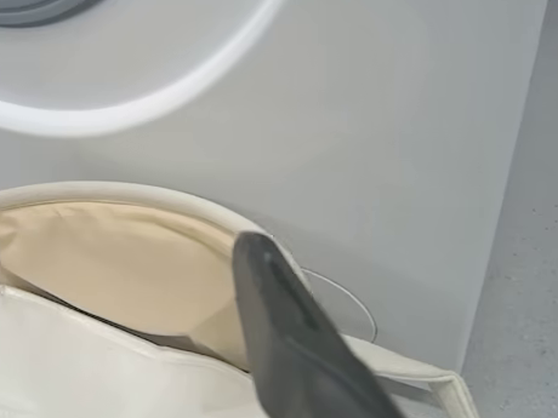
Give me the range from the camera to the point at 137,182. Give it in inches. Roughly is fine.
That's 16 in.

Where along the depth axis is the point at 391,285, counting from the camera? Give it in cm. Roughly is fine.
Depth: 40 cm.

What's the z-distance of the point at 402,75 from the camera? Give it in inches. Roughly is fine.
Looks like 11 in.

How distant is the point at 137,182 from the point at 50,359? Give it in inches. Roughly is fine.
Approximately 6 in.

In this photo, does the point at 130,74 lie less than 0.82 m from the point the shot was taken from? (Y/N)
Y

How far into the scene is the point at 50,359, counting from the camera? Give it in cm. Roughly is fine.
43 cm from the camera.

